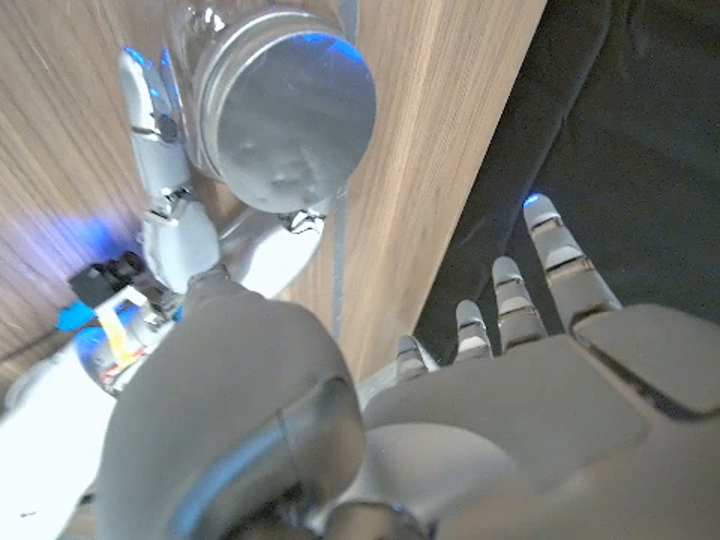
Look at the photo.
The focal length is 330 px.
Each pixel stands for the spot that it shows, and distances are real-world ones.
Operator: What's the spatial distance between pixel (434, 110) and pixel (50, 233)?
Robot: Approximately 328 mm.
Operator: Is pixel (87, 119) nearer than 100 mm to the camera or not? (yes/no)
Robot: No.
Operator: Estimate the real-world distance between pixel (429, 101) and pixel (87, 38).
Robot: Approximately 259 mm.
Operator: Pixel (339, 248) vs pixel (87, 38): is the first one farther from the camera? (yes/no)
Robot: Yes.
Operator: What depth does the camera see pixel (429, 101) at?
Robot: Approximately 338 mm.
